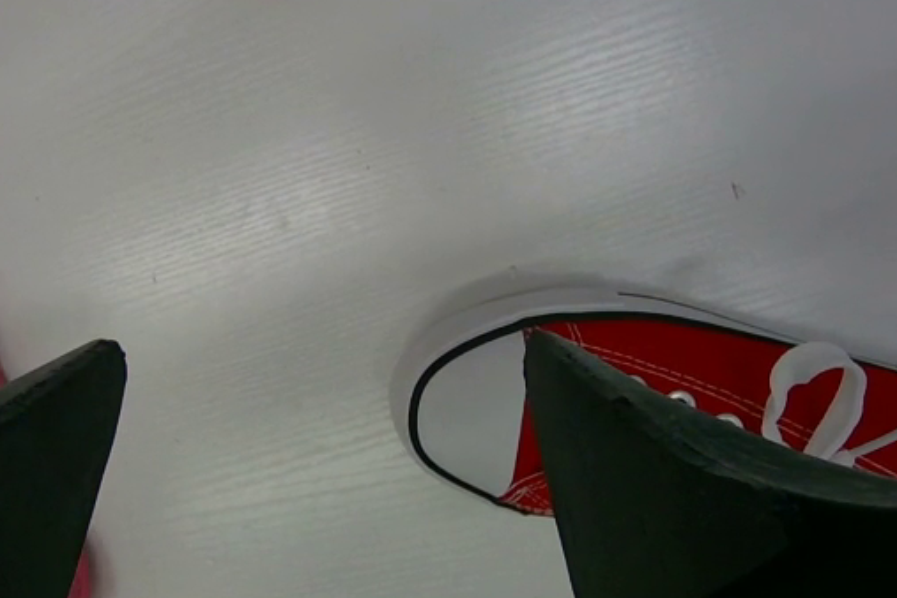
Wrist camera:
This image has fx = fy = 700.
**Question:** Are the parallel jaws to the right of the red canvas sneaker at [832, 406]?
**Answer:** No.

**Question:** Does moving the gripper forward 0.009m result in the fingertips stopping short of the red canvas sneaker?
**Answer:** Yes.

